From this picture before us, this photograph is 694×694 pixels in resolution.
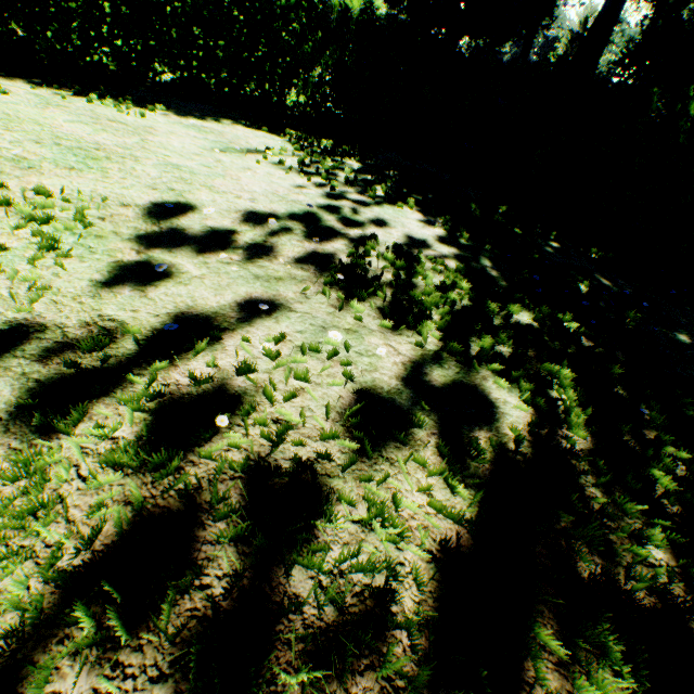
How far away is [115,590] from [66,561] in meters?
0.21

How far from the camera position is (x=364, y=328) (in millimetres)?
2334

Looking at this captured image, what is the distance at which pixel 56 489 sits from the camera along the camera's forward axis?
4.15 ft

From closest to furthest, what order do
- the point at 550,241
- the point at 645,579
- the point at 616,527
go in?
the point at 645,579, the point at 616,527, the point at 550,241

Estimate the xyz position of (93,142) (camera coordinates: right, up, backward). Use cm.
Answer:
(-268, 217, -368)

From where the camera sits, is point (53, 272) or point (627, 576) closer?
point (627, 576)

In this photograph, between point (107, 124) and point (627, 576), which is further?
point (107, 124)

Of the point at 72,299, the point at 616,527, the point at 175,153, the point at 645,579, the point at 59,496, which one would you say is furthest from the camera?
the point at 175,153

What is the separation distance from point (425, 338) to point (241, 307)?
4.03ft

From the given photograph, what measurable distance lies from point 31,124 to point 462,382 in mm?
4989

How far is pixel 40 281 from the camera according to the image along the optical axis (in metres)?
2.06

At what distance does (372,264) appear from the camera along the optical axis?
10.2 ft

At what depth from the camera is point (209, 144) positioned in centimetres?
468

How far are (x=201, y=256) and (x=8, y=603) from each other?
7.03ft

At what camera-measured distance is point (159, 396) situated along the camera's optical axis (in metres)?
1.61

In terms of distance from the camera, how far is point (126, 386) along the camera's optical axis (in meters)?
1.64

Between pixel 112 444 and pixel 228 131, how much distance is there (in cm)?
564

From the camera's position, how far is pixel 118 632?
962mm

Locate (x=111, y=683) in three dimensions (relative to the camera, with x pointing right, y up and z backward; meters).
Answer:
(-0.64, -0.91, -0.94)

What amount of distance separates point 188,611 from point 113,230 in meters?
2.61

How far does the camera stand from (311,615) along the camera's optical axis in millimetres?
1131

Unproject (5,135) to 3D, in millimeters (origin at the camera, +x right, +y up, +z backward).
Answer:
(-3209, 1995, -3266)

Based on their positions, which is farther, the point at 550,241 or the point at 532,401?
the point at 550,241
